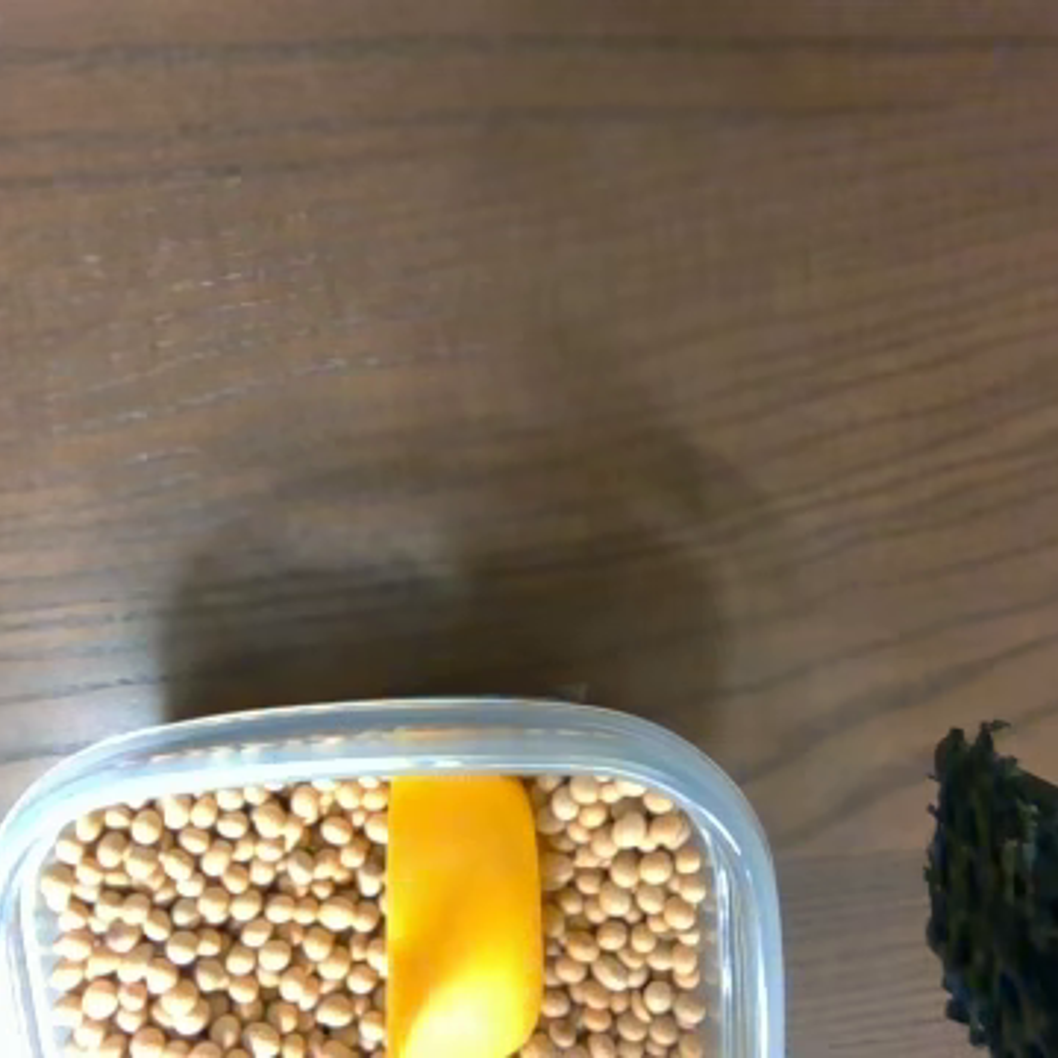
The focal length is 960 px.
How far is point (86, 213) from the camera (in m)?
0.235
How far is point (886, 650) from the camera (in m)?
0.249
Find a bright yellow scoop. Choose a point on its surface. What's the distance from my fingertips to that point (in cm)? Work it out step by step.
Where the fingertips would meet: at (418, 874), depth ≈ 9.5 cm
Bright yellow scoop: at (465, 856), depth ≈ 18.9 cm
Forward = object depth - fingertip depth = 18.9 - 9.5 = 9.4 cm
Right of the fingertips ≈ 0.9 cm
Down from the fingertips ≈ 3.1 cm
Straight-line distance = √(forward² + right² + down²) = √(9.4² + 0.9² + 3.1²) = 9.9 cm
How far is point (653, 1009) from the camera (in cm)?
20.8
